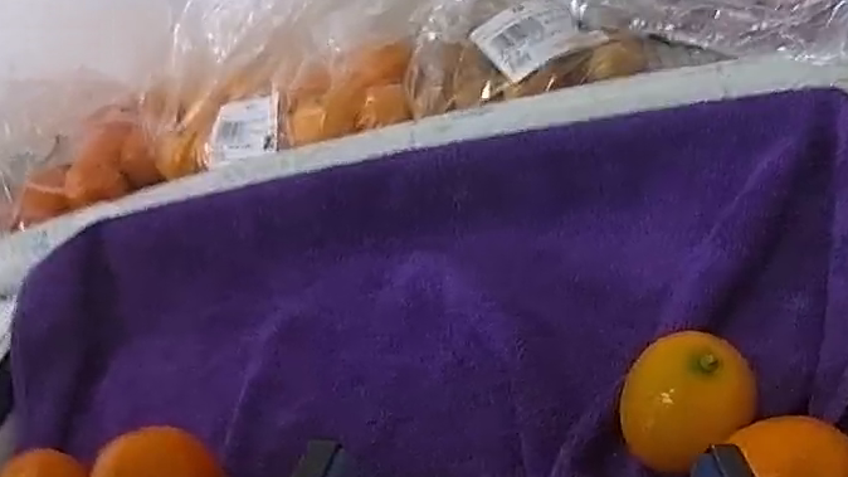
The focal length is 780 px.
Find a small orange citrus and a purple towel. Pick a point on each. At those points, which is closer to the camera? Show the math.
Small orange citrus: at (686, 397), depth ≈ 16.8 cm
Purple towel: at (448, 311), depth ≈ 25.5 cm
Depths: 16.8 < 25.5
Answer: small orange citrus
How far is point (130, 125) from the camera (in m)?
0.44
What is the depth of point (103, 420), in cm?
26.6
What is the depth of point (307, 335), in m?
0.27
